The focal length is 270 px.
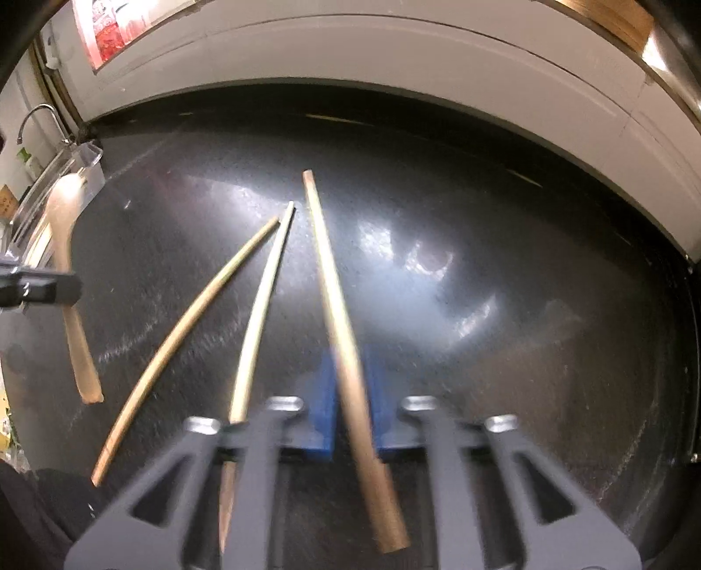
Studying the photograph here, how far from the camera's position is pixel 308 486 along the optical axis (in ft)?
0.325

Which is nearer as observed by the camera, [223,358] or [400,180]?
[223,358]

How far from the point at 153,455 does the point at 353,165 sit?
24.1 centimetres

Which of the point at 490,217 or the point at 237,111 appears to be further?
the point at 237,111

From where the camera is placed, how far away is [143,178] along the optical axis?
0.210 m

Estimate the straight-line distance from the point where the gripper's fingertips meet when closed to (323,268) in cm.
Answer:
5.5

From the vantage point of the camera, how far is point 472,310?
13.8 cm

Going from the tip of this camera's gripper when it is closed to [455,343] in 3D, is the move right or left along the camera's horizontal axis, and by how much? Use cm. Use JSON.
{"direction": "right", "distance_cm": 5.2}

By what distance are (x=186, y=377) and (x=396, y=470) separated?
11.9 cm

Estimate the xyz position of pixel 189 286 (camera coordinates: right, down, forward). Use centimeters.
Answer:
(-10.3, -0.1, 14.8)

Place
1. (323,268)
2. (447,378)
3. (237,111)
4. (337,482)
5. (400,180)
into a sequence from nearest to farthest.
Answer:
(337,482) → (447,378) → (323,268) → (400,180) → (237,111)

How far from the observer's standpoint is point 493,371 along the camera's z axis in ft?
0.401

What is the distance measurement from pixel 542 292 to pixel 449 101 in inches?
6.74

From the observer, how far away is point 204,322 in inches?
5.38

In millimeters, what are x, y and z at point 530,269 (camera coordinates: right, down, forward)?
(117, -12, 150)

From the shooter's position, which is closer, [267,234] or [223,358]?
[223,358]

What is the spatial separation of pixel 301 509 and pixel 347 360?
7.9 centimetres

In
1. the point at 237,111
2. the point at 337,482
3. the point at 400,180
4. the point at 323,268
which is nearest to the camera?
the point at 337,482

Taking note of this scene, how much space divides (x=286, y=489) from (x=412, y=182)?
0.207m

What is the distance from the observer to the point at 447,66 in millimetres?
154

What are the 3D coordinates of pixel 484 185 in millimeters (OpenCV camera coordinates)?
(105, -81, 185)

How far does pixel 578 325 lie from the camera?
0.429 ft

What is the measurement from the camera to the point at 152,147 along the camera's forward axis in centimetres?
24.3

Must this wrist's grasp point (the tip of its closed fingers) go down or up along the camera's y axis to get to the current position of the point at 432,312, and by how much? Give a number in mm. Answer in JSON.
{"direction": "up", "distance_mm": 23}

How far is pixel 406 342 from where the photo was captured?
0.131m

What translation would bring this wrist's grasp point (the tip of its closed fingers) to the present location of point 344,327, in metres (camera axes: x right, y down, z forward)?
(-0.005, -0.017, 0.002)

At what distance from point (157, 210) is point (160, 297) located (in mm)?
94
